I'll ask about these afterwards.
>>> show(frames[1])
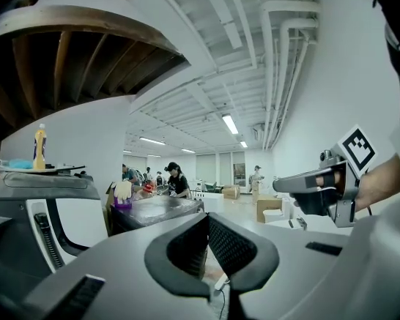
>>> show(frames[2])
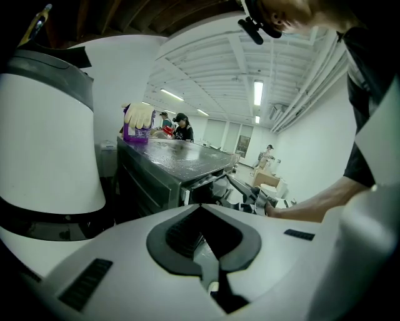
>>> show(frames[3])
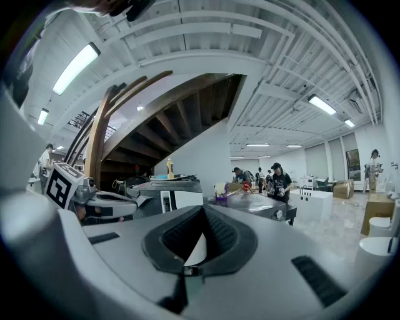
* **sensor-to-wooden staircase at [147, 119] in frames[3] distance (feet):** 2.9
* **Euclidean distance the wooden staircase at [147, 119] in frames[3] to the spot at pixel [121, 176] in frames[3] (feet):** 4.3
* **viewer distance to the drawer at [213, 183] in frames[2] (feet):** 0.8
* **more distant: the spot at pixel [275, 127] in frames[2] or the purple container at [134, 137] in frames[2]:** spot at pixel [275, 127] in frames[2]
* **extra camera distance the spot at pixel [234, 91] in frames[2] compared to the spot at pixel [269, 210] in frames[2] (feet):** 7.7
